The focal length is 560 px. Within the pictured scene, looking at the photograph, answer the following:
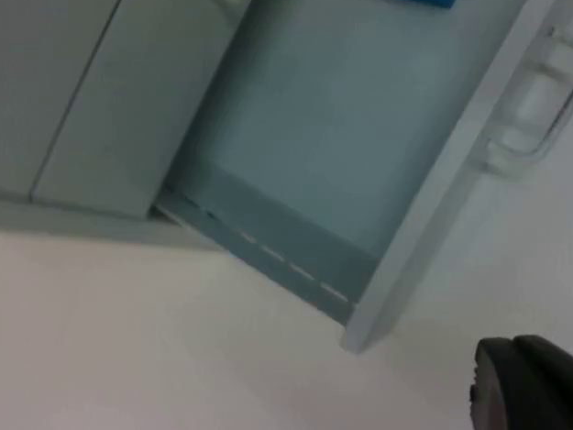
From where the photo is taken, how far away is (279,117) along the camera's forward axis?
0.386 meters

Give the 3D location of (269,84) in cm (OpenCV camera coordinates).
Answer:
(-1.1, -9.0, 39.0)

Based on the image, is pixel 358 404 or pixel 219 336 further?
pixel 219 336

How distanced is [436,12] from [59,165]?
0.242 meters

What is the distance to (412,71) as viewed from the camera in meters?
0.357

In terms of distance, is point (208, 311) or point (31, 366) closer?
point (208, 311)

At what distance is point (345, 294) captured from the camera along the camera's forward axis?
34.3 centimetres

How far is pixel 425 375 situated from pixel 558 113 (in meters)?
0.166

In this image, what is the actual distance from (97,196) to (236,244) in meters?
0.088

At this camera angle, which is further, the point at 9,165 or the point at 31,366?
the point at 31,366

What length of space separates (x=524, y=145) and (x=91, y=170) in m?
0.234

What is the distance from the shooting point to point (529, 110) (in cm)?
31.9

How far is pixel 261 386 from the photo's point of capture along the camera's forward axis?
385 mm

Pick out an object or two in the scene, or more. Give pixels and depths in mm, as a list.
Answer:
- handle [560, 118]: 310 mm

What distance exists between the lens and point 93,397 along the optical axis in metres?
0.464

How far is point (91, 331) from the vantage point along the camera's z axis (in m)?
0.474

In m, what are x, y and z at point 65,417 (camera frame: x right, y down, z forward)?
(-0.187, 0.171, 0.479)

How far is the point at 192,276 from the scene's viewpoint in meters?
0.426
